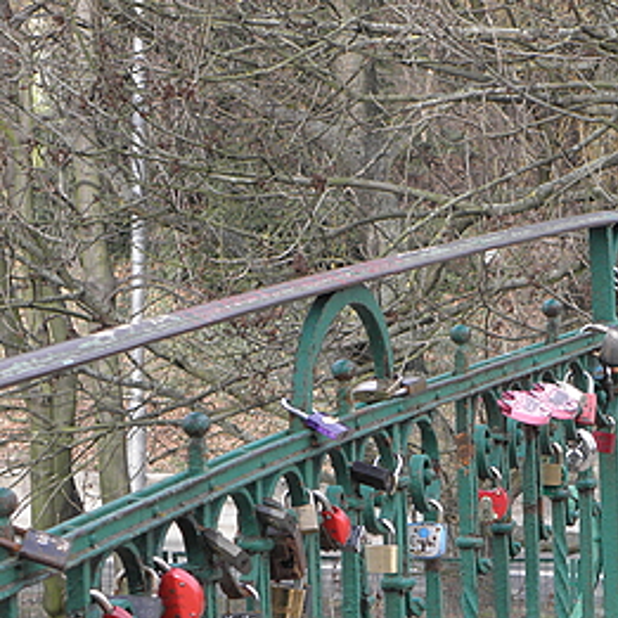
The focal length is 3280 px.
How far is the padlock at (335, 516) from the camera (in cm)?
400.3
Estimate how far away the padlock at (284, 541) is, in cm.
377.0
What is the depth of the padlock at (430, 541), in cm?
450.5
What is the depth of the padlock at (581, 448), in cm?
570.9
